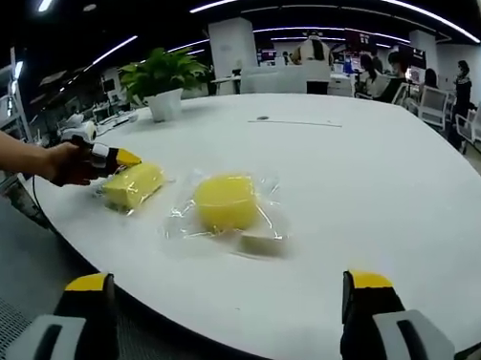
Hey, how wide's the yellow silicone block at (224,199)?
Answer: 0.068 m.
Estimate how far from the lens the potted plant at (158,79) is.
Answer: 0.667 m.
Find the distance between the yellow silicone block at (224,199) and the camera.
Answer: 0.230 m.
